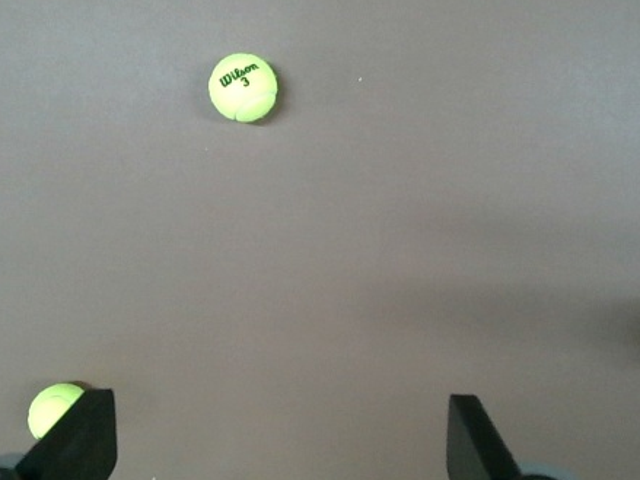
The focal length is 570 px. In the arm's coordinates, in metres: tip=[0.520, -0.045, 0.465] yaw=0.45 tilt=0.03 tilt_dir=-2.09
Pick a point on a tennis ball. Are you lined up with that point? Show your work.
Tennis ball: at (244, 85)
Going straight down, the gripper lands at: (318, 223)
Offset right in the image ≈ -0.069 m
Offset up in the image ≈ 0.147 m
Image right, in the arm's axes = (cos(yaw), sin(yaw)) = (cos(0.45), sin(0.45)) = (0.900, 0.435)
Image up, in the arm's axes = (-sin(yaw), cos(yaw)) = (-0.435, 0.900)
Move = offset right × image right + offset up × image up = -0.069 × (0.900, 0.435) + 0.147 × (-0.435, 0.900) = (-0.126, 0.102) m
New position = tip + move = (0.520, -0.045) + (-0.126, 0.102) = (0.394, 0.057) m
Length of the move = √((-0.126)² + 0.102²) = 0.162 m
Lined up (within 0.02 m)? 0.162 ≥ 0.02, so no
